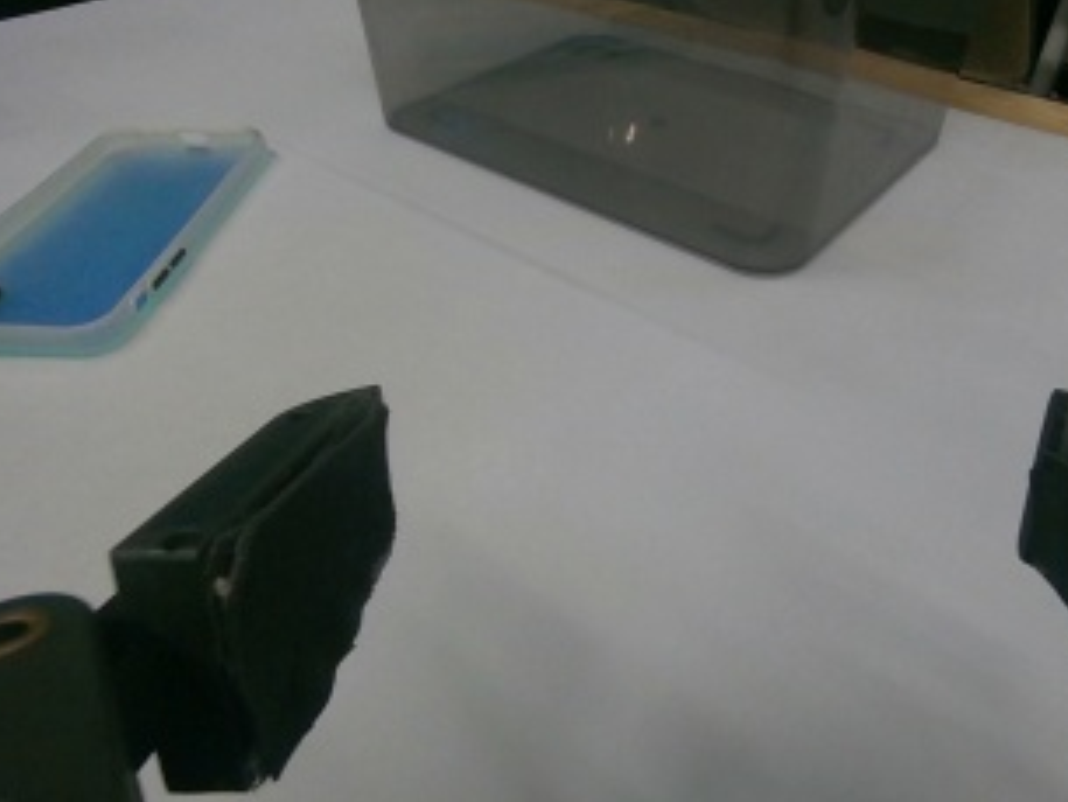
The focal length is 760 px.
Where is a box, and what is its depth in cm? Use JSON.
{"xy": [649, 89], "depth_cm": 25.3}
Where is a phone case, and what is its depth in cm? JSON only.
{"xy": [50, 285], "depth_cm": 26.5}
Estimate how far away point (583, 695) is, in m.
0.162
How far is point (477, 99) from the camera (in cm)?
30.8
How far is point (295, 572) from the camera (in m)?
0.070
